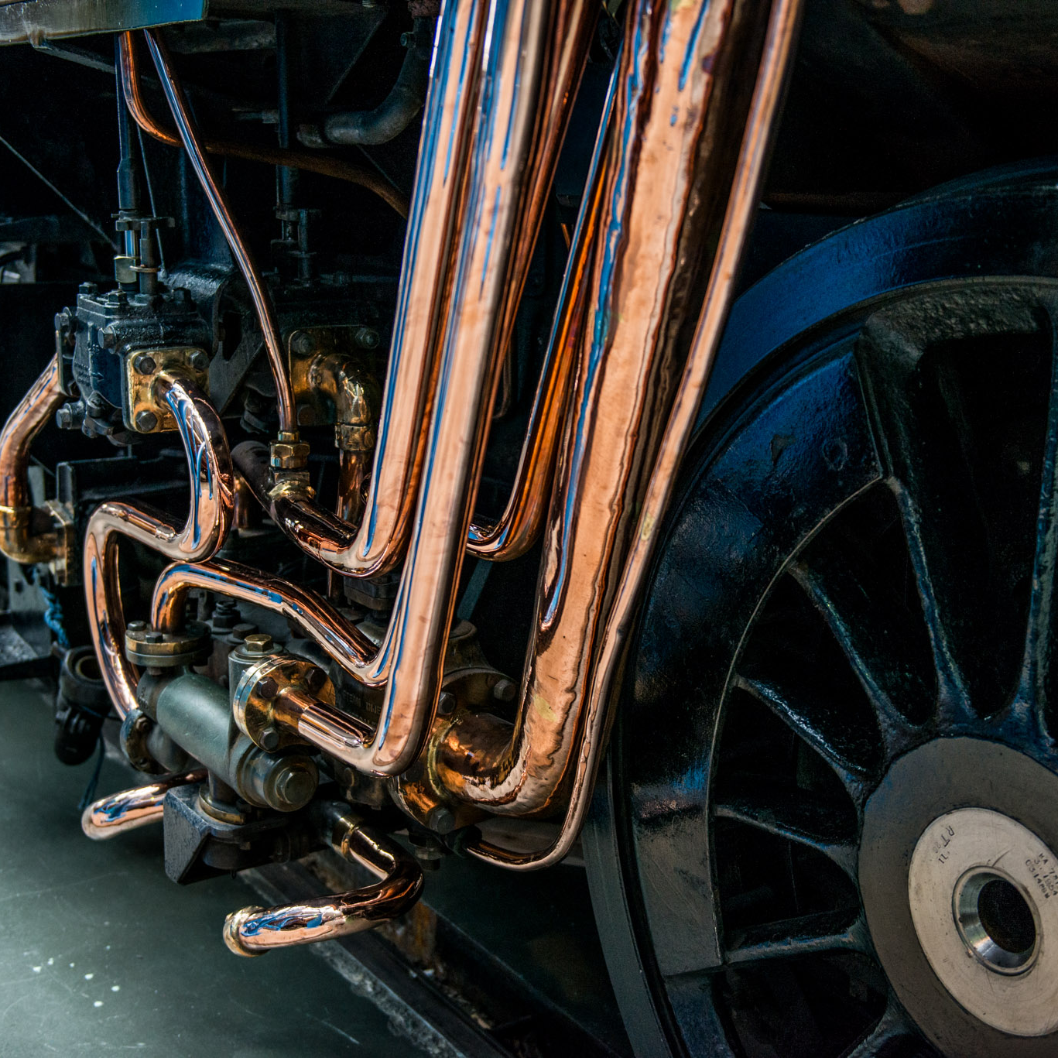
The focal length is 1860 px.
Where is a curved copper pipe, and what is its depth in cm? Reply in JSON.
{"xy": [227, 227], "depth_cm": 181.9}
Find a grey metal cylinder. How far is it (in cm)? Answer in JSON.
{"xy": [231, 748], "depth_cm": 189.6}
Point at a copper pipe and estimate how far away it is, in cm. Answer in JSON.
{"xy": [547, 398], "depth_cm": 149.9}
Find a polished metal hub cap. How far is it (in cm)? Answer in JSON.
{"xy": [1000, 922], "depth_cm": 138.3}
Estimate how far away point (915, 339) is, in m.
1.402
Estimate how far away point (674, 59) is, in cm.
131.3
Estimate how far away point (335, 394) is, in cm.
186.7
